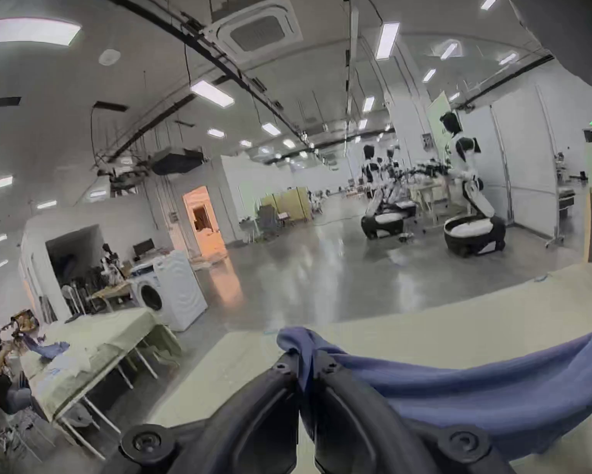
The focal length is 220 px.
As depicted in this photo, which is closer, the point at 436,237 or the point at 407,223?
the point at 436,237

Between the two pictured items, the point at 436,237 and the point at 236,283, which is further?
the point at 236,283

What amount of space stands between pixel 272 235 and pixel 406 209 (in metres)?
4.06

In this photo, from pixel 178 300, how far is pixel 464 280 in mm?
2869

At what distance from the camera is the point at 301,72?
18.627 ft

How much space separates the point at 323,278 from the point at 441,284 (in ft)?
4.56

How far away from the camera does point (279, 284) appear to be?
287.6 cm

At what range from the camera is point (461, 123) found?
9.085 ft

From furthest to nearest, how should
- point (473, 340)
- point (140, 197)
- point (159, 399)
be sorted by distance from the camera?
point (140, 197) > point (159, 399) > point (473, 340)

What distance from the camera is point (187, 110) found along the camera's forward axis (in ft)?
19.96

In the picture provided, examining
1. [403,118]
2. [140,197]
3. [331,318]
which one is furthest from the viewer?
[140,197]

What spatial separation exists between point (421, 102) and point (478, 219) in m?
4.21

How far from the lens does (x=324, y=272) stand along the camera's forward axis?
2841 mm

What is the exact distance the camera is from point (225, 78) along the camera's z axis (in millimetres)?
3317

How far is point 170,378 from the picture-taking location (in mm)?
1323

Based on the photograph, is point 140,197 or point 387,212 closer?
point 387,212

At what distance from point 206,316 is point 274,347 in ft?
6.52

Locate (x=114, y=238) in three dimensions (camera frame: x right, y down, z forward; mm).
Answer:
(-5503, -104, 5214)

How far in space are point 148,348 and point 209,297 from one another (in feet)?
5.13

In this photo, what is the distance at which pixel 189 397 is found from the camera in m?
0.59

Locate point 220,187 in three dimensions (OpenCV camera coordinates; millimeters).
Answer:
(-2373, -1608, 6621)

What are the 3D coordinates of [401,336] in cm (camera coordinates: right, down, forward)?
(36.0, 33.3, 63.6)

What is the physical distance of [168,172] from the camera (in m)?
6.08
